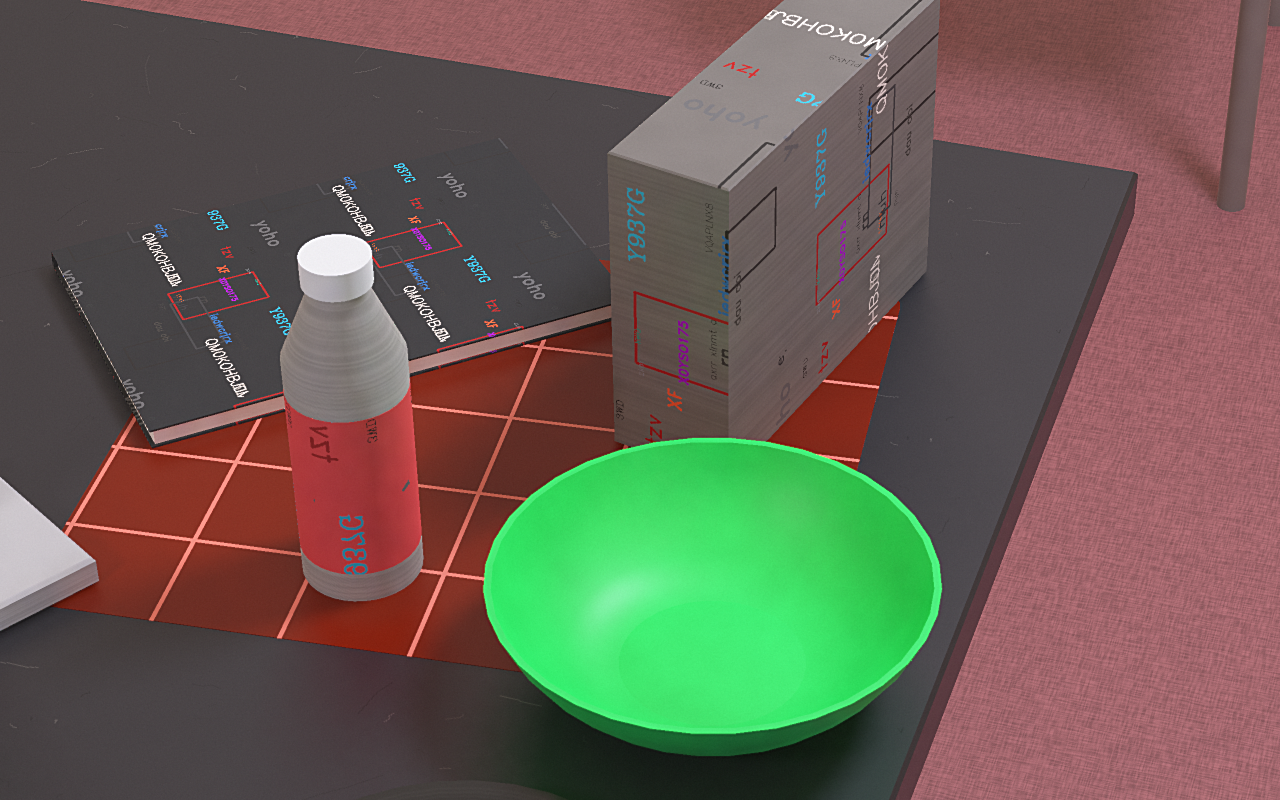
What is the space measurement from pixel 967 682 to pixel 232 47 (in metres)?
0.974

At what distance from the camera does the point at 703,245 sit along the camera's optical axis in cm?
127.3

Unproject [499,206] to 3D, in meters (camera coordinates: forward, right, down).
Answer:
(1.510, -0.071, -0.098)

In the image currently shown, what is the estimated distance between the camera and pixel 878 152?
1.375m

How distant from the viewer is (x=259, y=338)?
4.660 ft

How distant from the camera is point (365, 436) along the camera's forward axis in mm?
1229

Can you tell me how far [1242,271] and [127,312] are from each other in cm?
163.9

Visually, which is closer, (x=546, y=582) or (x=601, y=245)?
(x=546, y=582)

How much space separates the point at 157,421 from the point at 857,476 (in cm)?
33.2

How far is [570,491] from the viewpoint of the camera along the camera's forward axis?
1.268 metres

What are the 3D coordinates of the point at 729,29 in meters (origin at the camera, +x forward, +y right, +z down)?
(3.242, 0.097, -0.404)

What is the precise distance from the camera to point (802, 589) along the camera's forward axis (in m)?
1.268

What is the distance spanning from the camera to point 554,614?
1.245m

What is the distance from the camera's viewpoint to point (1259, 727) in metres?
2.344

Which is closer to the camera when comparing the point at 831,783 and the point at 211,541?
the point at 831,783

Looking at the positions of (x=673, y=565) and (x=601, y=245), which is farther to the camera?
(x=601, y=245)

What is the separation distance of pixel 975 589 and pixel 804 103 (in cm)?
22.5
